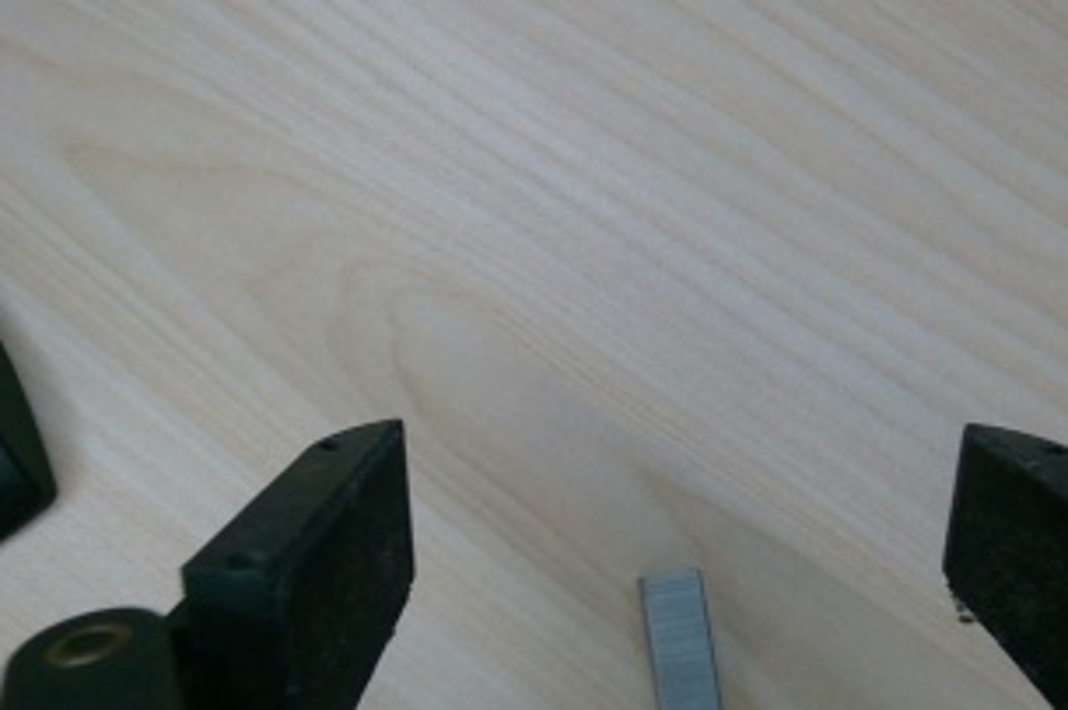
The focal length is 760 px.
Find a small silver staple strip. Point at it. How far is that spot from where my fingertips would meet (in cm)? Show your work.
Where the fingertips would meet: at (671, 463), depth ≈ 11.2 cm
Small silver staple strip: at (677, 620), depth ≈ 15.6 cm
Forward = object depth − fingertip depth = 15.6 − 11.2 = 4.4 cm
Right of the fingertips ≈ 0.5 cm
Down from the fingertips ≈ 3.5 cm
Distance = √(forward² + right² + down²) = √(4.4² + 0.5² + 3.5²) = 5.6 cm
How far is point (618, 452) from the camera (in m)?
0.171
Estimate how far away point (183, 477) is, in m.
0.168
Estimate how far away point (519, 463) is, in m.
0.170
